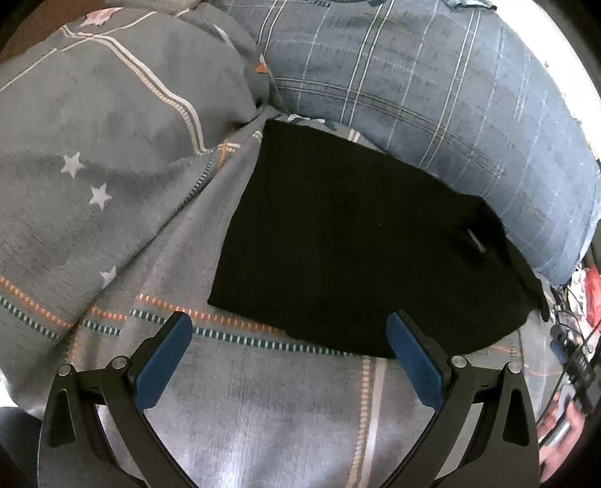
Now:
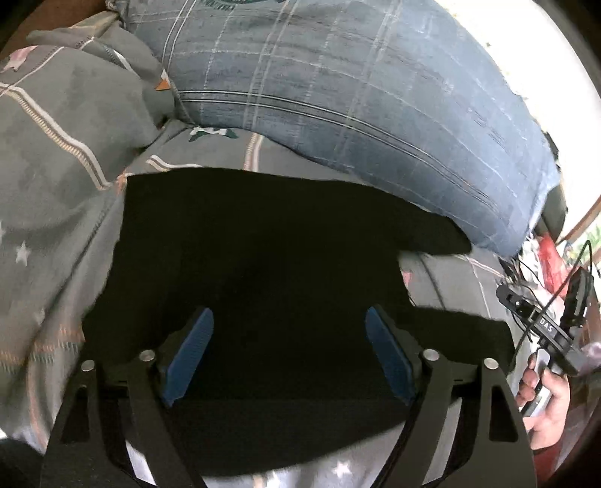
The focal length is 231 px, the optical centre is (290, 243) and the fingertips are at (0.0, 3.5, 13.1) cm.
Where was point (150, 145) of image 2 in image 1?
[248, 123]
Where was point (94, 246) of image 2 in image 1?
[193, 207]
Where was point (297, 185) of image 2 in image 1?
[400, 173]
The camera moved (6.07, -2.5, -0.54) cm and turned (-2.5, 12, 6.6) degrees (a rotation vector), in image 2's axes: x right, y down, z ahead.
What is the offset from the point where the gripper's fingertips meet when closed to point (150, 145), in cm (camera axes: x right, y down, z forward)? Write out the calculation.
Same point in image 1: (248, 123)
Lens distortion: too large to triangulate
Depth ≈ 24.0 cm
Right of the camera ≈ -18.4 cm
Down from the camera ≈ -12.8 cm
From the fingertips = (right, down, depth) - fingertips = (-18.4, -12.8, 24.0) - (0.0, 3.5, 13.1) = (-18.4, -16.3, 10.9) cm
Is that point where the fingertips would close? no
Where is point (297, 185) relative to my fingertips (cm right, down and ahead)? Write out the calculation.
Same point in image 1: (400, 173)
Lens distortion: too large to triangulate
Depth ≈ 25.6 cm
Right of the camera ≈ 0.7 cm
Down from the camera ≈ -6.6 cm
From the fingertips = (right, down, depth) - fingertips = (0.7, -6.6, 25.6) - (0.0, 3.5, 13.1) = (0.7, -10.1, 12.5) cm
Is that point where the fingertips would close? no
